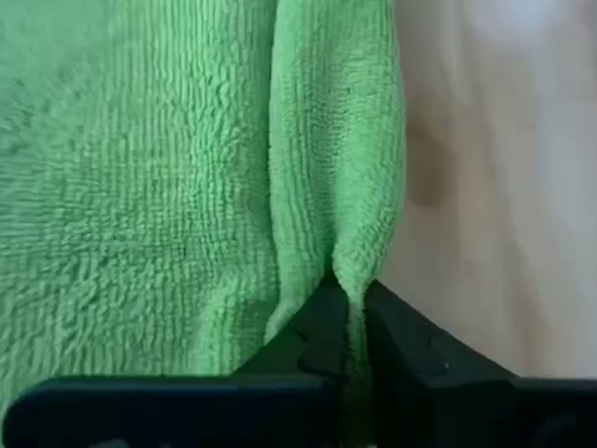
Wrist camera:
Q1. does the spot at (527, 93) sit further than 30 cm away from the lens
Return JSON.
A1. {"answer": false}

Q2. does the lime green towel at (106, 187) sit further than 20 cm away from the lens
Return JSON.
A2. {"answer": false}

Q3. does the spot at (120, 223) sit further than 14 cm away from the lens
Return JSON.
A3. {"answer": false}

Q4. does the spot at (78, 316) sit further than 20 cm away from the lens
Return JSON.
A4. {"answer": false}

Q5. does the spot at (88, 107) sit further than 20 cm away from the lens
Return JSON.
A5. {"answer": false}

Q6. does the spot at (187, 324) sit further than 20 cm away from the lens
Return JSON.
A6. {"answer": false}

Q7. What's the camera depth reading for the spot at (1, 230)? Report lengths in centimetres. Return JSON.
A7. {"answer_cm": 10.5}

